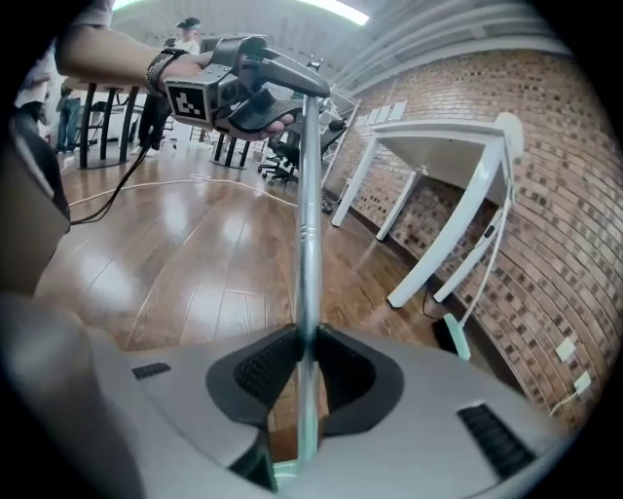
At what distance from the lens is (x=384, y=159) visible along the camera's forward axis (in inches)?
54.35

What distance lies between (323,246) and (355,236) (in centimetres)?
45.5

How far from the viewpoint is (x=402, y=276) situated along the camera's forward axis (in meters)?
0.802

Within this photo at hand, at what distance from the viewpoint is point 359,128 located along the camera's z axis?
1.877 meters

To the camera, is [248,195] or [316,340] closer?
[316,340]

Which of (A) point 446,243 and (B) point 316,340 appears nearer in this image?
(B) point 316,340

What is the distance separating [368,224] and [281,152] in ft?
4.034

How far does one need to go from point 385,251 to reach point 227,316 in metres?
1.108

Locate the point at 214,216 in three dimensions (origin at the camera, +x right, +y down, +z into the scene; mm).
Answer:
(-417, -128, 544)

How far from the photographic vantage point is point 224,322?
24.9 cm

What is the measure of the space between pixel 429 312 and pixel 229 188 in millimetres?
1407

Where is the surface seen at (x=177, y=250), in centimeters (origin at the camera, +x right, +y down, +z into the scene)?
(-38.3, 1.1, 32.5)

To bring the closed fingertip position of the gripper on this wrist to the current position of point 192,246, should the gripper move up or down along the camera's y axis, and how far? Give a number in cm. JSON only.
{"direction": "up", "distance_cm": 5.6}

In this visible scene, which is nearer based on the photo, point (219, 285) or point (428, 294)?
point (219, 285)

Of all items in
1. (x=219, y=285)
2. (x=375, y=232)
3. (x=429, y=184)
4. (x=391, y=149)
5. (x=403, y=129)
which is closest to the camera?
(x=219, y=285)

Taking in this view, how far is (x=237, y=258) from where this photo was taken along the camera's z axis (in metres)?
0.412

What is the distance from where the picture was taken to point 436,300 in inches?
26.79

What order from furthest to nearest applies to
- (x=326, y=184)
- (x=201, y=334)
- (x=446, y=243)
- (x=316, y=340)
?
(x=326, y=184) > (x=446, y=243) > (x=201, y=334) > (x=316, y=340)

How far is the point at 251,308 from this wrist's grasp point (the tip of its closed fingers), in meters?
0.253

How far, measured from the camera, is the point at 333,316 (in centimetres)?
37.5

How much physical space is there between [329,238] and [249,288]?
0.579 meters

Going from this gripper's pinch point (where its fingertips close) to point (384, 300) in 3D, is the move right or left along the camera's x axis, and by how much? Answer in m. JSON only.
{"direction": "right", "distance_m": 0.289}

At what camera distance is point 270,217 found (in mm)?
749

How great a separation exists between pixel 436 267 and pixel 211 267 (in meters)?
0.690

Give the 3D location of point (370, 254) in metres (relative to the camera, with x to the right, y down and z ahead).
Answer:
(0.363, 0.050, 0.878)

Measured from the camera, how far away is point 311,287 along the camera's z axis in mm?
104

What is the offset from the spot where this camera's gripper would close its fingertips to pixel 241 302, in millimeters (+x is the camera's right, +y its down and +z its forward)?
(-156, 75, 197)
